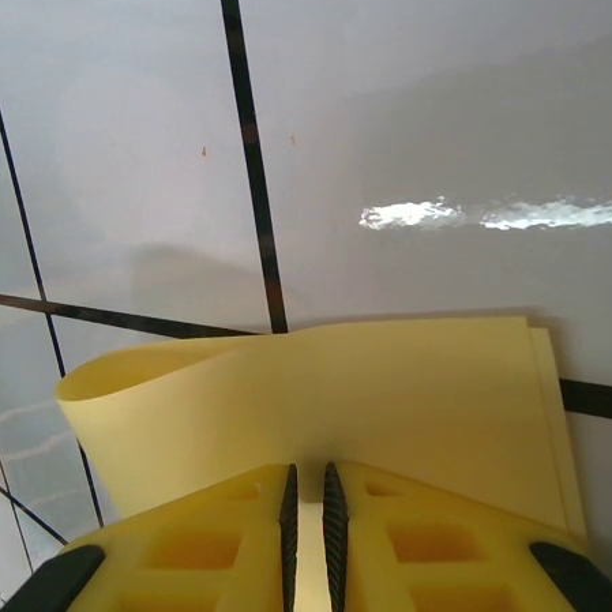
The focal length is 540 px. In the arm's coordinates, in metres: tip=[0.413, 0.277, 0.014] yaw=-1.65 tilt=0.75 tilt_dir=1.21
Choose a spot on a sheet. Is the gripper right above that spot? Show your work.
Sheet: at (413, 394)
Going straight down, the gripper lands at: (319, 486)
Error right in the image ≈ 0.017 m
Error up in the image ≈ 0.023 m
Image right, in the arm's axes = (cos(yaw), sin(yaw)) = (cos(-1.65), sin(-1.65)) = (-0.079, -0.997)
Image up, in the arm's axes = (-sin(yaw), cos(yaw)) = (0.997, -0.079)
Move = error right * image right + error up * image up = 0.017 * (-0.079, -0.997) + 0.023 * (0.997, -0.079) = (0.022, -0.019) m
Goal = tip + move = (0.413, 0.277) + (0.022, -0.019) = (0.435, 0.258) m
Length of the move = sqrt(0.022^2 + (-0.019)^2) = 0.029 m
Lined up (within 0.02 m)? 0.029 >= 0.02, so no
